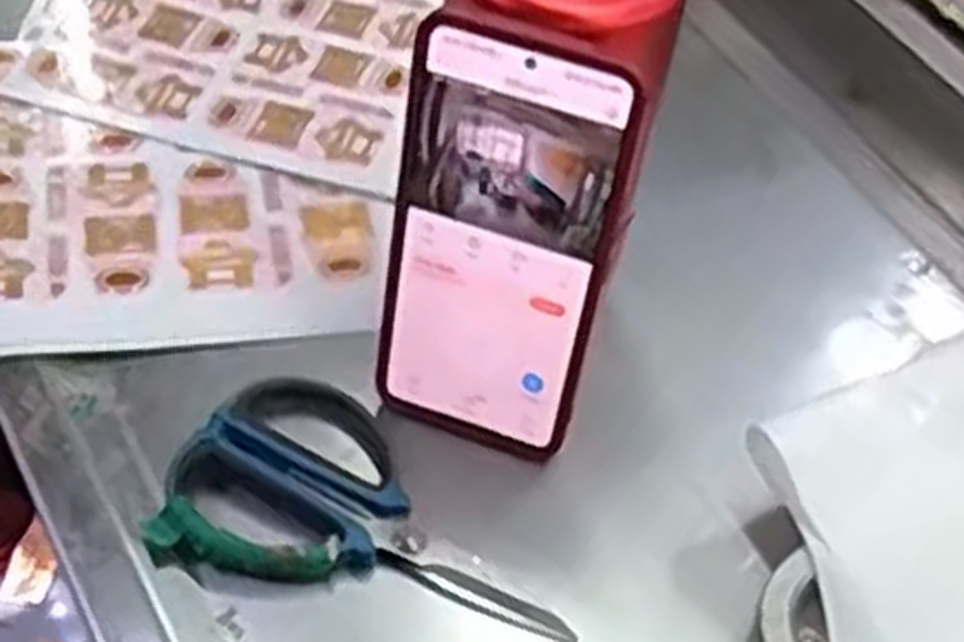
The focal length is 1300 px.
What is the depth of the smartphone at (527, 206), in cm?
47.9
